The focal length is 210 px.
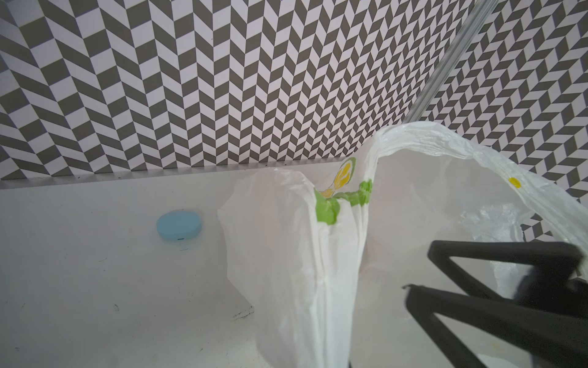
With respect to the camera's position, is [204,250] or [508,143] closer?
[204,250]

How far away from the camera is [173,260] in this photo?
30.7 cm

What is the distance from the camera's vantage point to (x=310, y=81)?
436 mm

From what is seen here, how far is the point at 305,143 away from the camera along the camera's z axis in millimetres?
559

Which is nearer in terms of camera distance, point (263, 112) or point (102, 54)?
point (102, 54)

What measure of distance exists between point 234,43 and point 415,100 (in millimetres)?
558

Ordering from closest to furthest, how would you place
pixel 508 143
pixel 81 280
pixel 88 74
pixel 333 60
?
pixel 81 280 < pixel 88 74 < pixel 333 60 < pixel 508 143

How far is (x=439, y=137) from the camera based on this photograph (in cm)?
15.8

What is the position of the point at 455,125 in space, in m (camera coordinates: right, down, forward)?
(0.429, -0.196, 0.604)

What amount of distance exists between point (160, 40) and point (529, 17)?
2.370 ft

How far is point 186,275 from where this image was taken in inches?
11.81

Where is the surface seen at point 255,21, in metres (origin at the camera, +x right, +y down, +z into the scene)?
(-0.086, -0.257, 0.319)

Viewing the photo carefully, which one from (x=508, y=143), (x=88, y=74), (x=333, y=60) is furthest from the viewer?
(x=508, y=143)

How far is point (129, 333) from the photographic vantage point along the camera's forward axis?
0.798ft

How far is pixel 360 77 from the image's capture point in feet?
1.604

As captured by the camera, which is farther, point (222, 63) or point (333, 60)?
point (333, 60)

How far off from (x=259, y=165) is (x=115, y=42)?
0.301m

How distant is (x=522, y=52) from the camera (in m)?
0.463

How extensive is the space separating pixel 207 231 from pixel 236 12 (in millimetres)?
325

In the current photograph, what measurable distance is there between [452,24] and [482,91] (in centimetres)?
17.6

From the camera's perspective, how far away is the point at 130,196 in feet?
1.148

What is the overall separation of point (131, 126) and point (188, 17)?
7.53 inches

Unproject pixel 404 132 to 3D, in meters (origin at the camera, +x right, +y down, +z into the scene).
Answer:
(0.068, -0.043, 0.148)
